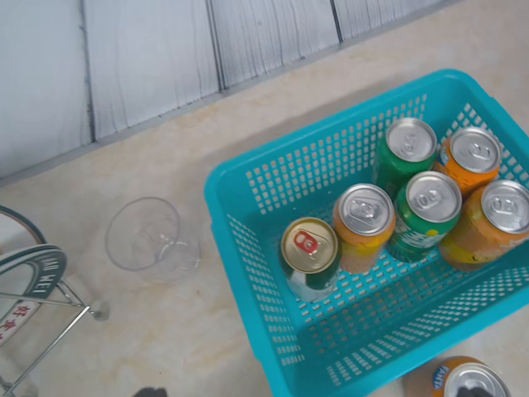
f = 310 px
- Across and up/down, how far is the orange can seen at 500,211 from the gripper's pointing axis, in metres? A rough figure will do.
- Move the gripper 0.19 m right and 0.04 m down.
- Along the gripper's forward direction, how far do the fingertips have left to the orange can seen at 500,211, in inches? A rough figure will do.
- 8 in along the approach axis.
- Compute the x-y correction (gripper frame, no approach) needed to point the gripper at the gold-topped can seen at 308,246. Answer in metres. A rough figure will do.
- You'd move 0.01 m right and 0.07 m down.
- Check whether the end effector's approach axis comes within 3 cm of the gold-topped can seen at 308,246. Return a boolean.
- False
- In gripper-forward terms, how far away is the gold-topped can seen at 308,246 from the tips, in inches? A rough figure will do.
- Around 8 in forward.
